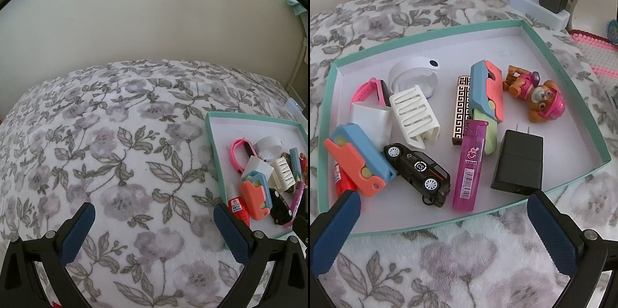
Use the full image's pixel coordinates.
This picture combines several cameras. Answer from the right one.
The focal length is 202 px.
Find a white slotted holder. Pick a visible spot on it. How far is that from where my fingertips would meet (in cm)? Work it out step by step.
Where the fingertips would meet: pixel (444, 187), depth ≈ 12.9 cm
White slotted holder: pixel (414, 114), depth ≈ 17.0 cm
Ahead = object depth - fingertip depth = 17.0 - 12.9 = 4.1 cm
Right of the fingertips ≈ -2.5 cm
Down from the fingertips ≈ -5.2 cm
Distance = sqrt(ahead^2 + right^2 + down^2) = sqrt(4.1^2 + (-2.5)^2 + (-5.2)^2) = 7.1 cm
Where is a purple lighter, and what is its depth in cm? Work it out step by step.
Position in the image: (469, 163)
Opposite edges: (462, 211), (477, 119)
Apparent span = sqrt((477 - 462)^2 + (211 - 119)^2) = 93 px
Real span ≈ 8.1 cm
Distance = focal length * real span / apparent span = 202 * 8.1 / 93 = 17.6 cm
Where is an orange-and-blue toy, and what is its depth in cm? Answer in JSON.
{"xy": [358, 157], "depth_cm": 16.7}
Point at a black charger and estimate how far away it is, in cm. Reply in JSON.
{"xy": [518, 160], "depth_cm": 16.1}
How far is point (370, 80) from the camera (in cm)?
23.3
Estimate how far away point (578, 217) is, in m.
0.156
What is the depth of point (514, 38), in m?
0.270
